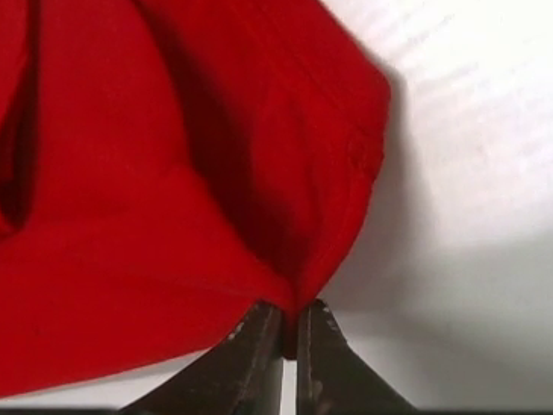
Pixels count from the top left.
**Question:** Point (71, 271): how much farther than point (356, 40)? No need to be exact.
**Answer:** 57 mm

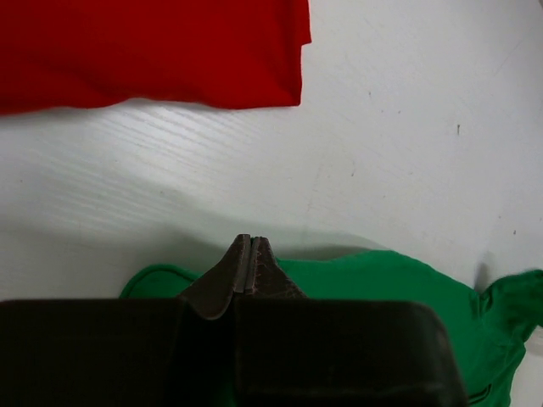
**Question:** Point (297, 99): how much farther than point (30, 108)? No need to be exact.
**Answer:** 75 mm

